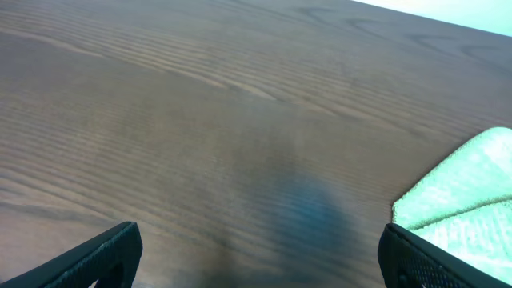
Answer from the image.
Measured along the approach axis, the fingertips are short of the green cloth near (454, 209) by 12.0 centimetres.
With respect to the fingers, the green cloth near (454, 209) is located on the right.
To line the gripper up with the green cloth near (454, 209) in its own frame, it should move 18.5 centimetres to the right and 8.9 centimetres down.
